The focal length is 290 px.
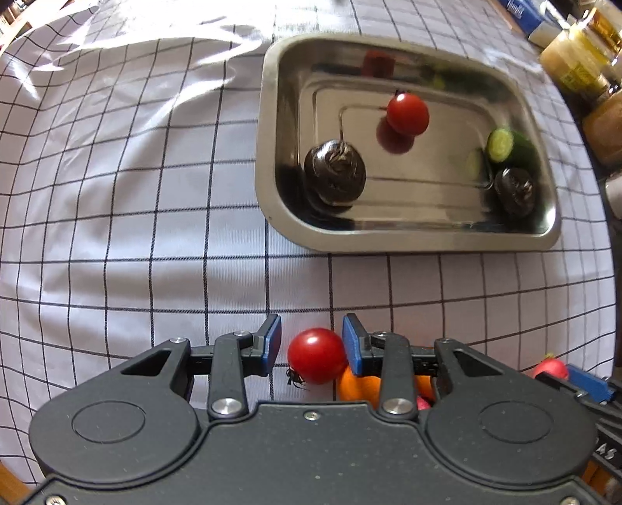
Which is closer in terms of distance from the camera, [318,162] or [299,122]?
[318,162]

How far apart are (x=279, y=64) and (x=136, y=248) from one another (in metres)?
0.171

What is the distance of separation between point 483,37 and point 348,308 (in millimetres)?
399

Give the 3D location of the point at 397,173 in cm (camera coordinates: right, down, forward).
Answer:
(6.4, -6.1, 20.9)

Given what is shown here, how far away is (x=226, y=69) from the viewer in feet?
0.675

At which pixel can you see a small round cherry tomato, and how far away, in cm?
(317,356), 15.5 cm

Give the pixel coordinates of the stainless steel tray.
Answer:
[268,217]

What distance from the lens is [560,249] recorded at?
0.217 metres

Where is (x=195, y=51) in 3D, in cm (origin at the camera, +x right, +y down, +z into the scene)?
(-11.4, -19.3, 21.1)

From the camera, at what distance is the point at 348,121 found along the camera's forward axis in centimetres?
21.3

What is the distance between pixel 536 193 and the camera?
0.666 feet

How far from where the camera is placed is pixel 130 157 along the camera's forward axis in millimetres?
189

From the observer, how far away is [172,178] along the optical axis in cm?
19.2

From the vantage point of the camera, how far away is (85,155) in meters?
0.188

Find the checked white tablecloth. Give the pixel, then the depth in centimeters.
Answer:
(117, 217), 18.3 centimeters

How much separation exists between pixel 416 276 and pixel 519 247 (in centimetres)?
8.3

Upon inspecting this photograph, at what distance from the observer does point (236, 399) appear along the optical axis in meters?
0.063

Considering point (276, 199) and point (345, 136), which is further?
point (345, 136)

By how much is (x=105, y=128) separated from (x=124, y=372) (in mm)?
235

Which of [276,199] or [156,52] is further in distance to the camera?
[156,52]
